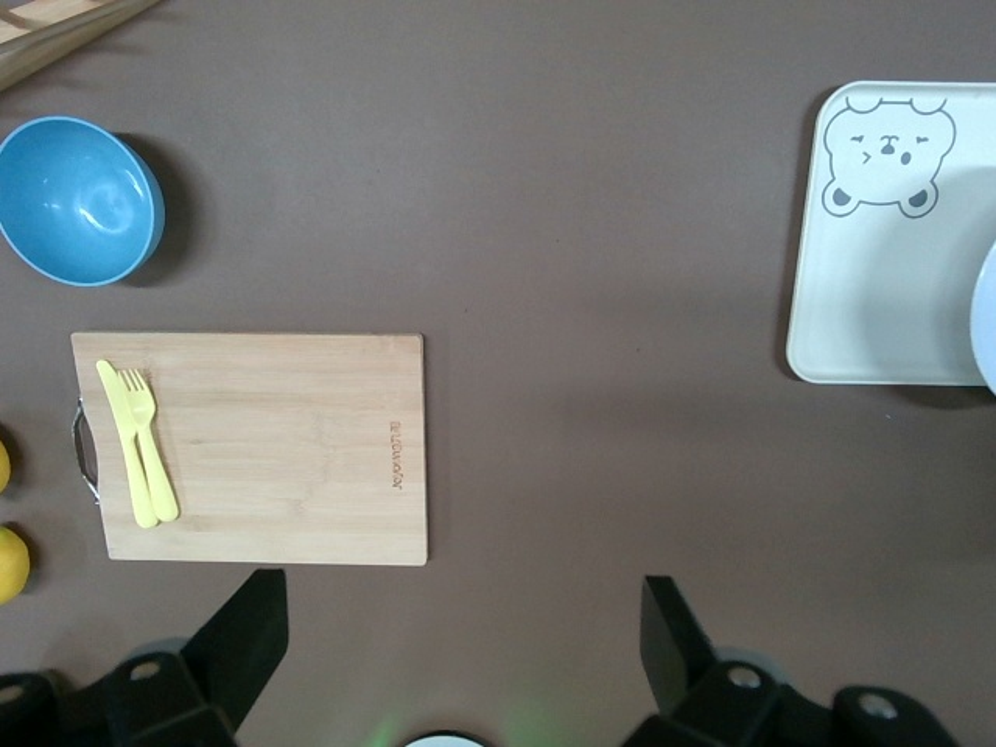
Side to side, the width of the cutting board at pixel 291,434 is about 325 mm.
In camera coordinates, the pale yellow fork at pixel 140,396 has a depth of 571 mm.
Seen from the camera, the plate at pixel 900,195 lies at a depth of 541 mm.
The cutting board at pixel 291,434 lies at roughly 584 mm from the camera.
